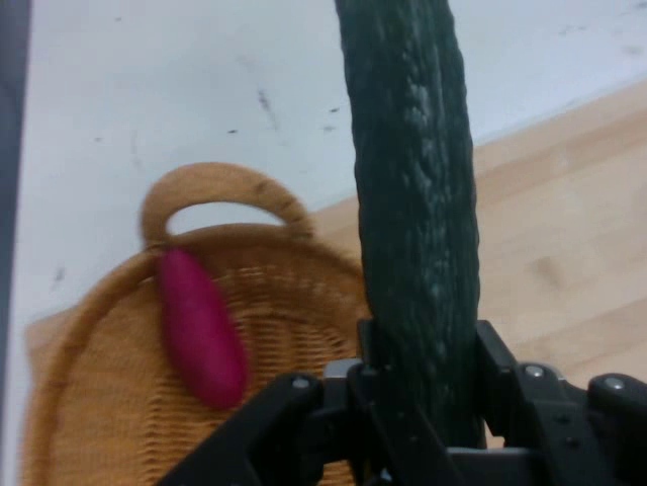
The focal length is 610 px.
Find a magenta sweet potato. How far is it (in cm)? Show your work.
Location: (199, 328)
Endpoints: (164, 344), (229, 316)
Apparent size = √((229 - 164)² + (344 - 316)²) = 71 px
Real size ≈ 4.1 cm
Depth = focal length · real size / apparent size = 610 · 4.1 / 71 = 35.2 cm
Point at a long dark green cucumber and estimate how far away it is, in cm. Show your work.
Location: (409, 203)
Endpoints: (359, 228), (475, 215)
Apparent size = √((475 - 359)² + (228 - 215)²) = 117 px
Real size ≈ 3.0 cm
Depth = focal length · real size / apparent size = 610 · 3.0 / 117 = 15.6 cm
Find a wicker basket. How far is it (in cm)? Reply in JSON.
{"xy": [92, 354], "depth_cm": 38.2}
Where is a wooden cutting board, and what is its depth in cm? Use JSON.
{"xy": [566, 233], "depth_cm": 41.4}
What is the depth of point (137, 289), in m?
0.383
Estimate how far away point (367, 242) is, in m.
0.158
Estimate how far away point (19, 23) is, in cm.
53.5
